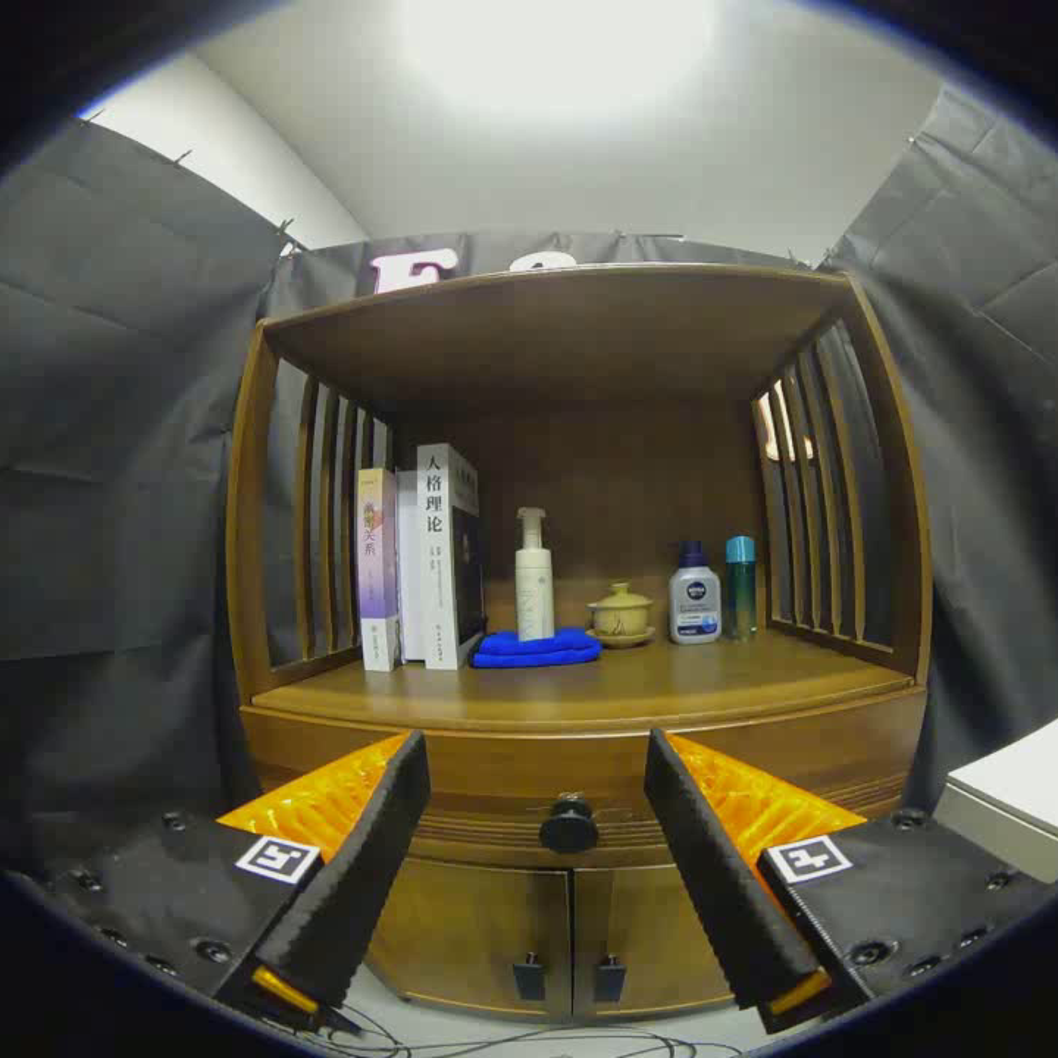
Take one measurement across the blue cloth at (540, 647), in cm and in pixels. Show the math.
Real size ≈ 13.0 cm
Edges: (474, 652), (600, 644)
Size in the image = sqrt((600 - 474)^2 + (652 - 644)^2) = 126 px
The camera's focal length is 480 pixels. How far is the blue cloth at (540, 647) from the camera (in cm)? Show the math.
Distance = focal length * real size / size in the image = 480 * 13.0 / 126 = 49.5 cm
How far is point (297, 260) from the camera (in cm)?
102.0
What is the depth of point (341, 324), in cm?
36.0
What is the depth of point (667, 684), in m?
0.377
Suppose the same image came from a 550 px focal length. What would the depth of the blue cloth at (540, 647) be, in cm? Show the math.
Distance = focal length * real size / size in the image = 550 * 13.0 / 126 = 56.7 cm
